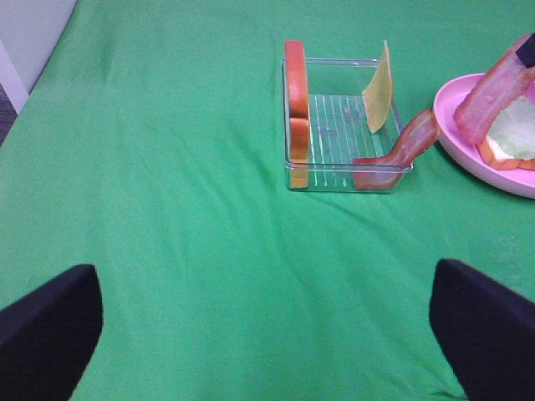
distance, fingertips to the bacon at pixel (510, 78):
0.431 m
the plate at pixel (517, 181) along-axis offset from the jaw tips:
0.306 m
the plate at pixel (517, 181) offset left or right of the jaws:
right: 0.270 m
